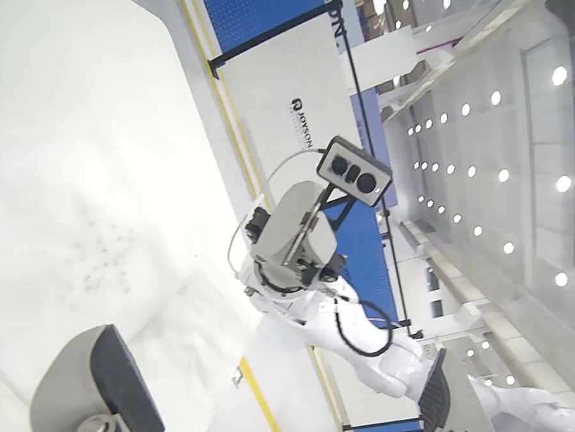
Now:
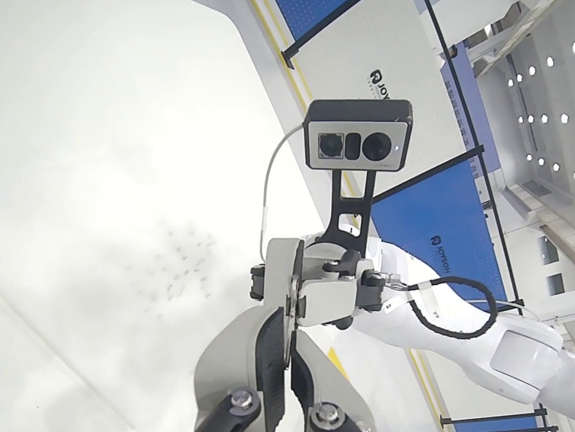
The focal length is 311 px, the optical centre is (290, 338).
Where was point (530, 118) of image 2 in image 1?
[423, 165]
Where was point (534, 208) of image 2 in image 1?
[422, 243]
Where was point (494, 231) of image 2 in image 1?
[389, 259]
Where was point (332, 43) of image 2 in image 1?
[258, 64]
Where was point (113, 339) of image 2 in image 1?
[24, 325]
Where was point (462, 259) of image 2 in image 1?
[364, 282]
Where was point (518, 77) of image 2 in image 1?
[417, 127]
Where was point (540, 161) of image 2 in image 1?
[429, 203]
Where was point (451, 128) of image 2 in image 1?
hidden
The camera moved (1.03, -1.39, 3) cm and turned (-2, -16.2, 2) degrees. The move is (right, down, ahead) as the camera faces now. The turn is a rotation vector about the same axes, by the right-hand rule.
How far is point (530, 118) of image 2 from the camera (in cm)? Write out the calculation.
Same point in image 1: (423, 165)
Lens distortion: too large to triangulate
Depth: about 611.3 cm
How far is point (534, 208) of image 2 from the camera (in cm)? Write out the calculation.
Same point in image 1: (422, 243)
Lens distortion: too large to triangulate
Depth: about 620.4 cm
